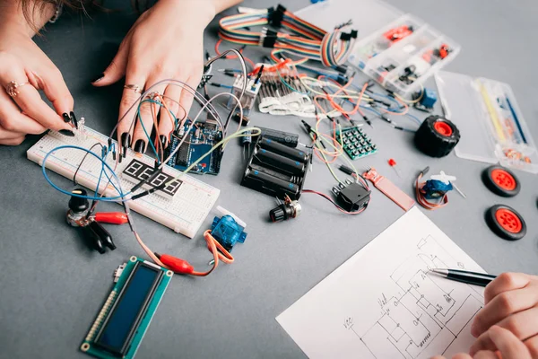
Lengthwise, the colorful jumper wire bundle at 290,39 comes in at around 6 in.
Looking through the camera, the black pen at 465,276 is about 14 in away.
The direct distance between the colorful jumper wire bundle at 290,39 and the blue wire at 81,196 works out to 11 in.
